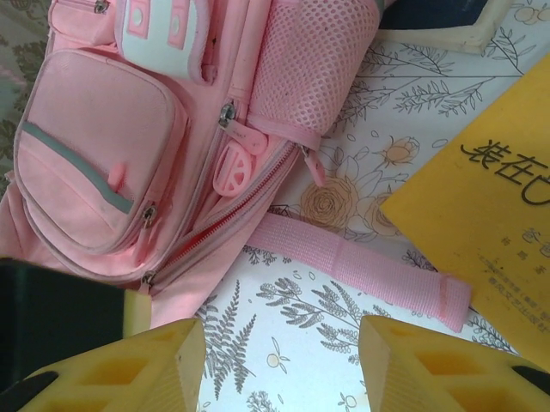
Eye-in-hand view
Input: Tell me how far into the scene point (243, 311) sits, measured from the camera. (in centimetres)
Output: It's roughly 22.9 centimetres from the lens.
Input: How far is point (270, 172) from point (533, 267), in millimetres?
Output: Estimated: 135 millimetres.
